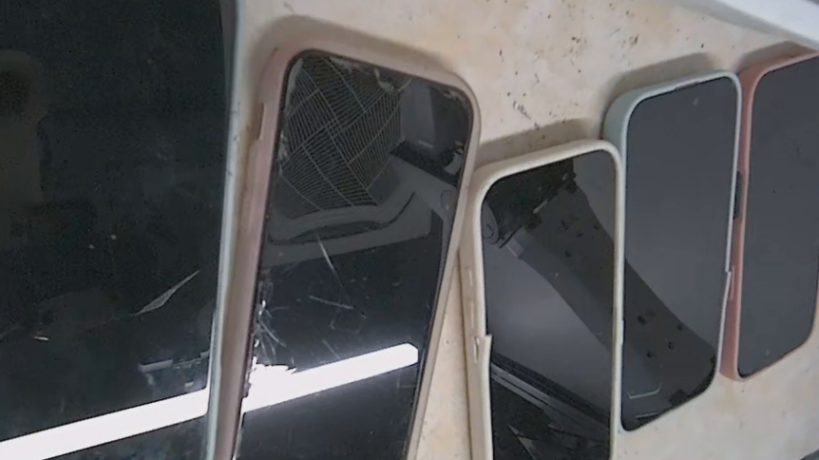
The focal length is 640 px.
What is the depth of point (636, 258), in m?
0.276
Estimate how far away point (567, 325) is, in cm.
26.4
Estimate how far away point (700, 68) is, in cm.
27.5
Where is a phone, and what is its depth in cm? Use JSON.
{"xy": [670, 124], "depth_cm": 26.4}
